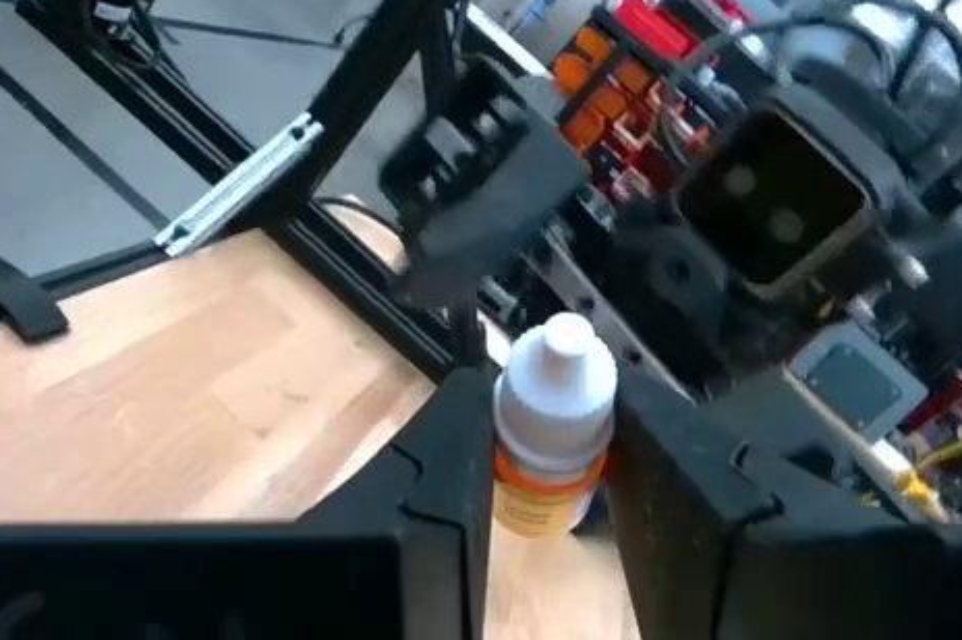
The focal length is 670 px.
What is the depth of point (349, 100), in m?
0.52
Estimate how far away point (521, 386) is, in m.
0.09
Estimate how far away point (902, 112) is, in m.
0.24
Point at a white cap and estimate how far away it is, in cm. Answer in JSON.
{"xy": [556, 380], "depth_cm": 8.7}
